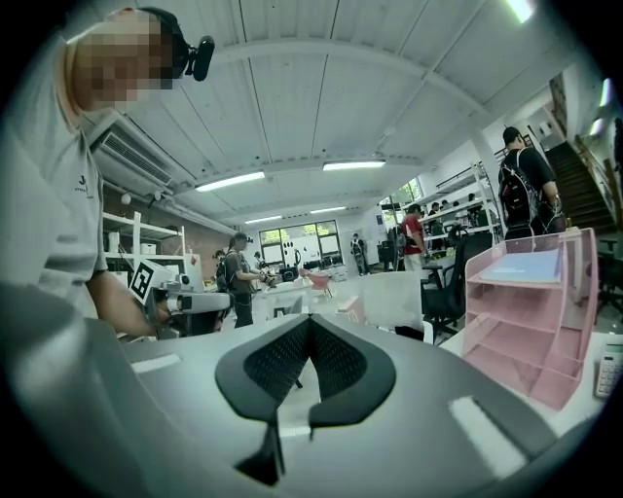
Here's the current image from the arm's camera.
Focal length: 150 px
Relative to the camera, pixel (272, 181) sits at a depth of 10.1 feet.
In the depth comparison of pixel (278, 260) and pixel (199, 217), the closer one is pixel (199, 217).
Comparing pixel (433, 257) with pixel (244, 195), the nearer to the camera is pixel (433, 257).
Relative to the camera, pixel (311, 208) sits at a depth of 15.2 feet.
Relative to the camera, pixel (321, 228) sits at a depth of 16.6 feet.
